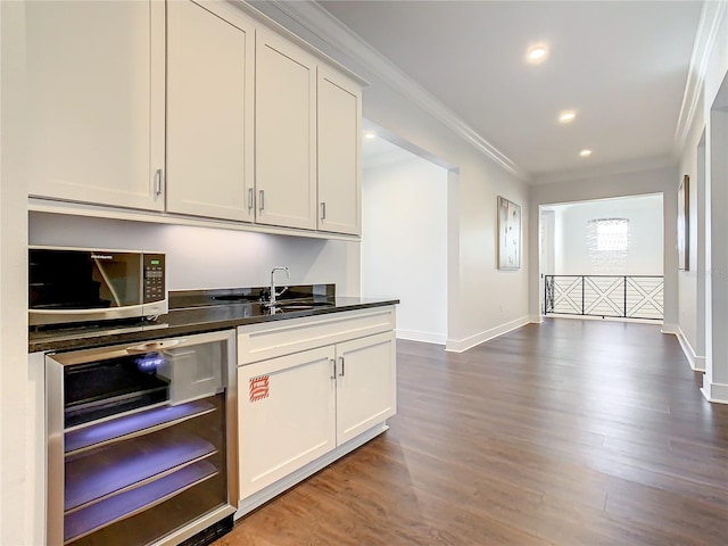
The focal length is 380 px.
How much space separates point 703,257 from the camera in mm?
3910

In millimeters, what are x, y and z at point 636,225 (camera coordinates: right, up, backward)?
(8077, 1400, -11164)

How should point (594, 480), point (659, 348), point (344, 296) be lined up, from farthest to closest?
point (659, 348)
point (344, 296)
point (594, 480)

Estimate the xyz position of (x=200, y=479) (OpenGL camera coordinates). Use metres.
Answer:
(-0.67, -0.85, -1.55)

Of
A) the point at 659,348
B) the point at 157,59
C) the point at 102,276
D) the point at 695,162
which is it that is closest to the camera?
the point at 102,276

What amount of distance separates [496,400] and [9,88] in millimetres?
3333

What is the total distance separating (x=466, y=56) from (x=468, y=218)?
7.49ft

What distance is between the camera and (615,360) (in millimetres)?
4504

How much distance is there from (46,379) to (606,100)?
509 cm

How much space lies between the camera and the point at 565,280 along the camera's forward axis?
11742mm

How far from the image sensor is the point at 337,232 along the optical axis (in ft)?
8.32

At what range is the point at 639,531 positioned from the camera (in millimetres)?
1583

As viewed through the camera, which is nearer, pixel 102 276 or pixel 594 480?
pixel 102 276

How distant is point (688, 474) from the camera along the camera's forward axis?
78.8 inches

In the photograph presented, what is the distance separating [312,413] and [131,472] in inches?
32.0

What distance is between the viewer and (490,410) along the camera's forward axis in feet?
9.66

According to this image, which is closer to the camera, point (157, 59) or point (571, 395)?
point (157, 59)

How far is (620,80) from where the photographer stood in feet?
11.8

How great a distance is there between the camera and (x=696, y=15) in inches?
105

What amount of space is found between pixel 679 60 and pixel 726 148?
0.87 meters

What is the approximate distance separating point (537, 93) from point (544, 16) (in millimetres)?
1295

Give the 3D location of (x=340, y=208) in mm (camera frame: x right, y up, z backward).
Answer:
(-157, 434, -2543)

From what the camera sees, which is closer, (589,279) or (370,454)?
(370,454)
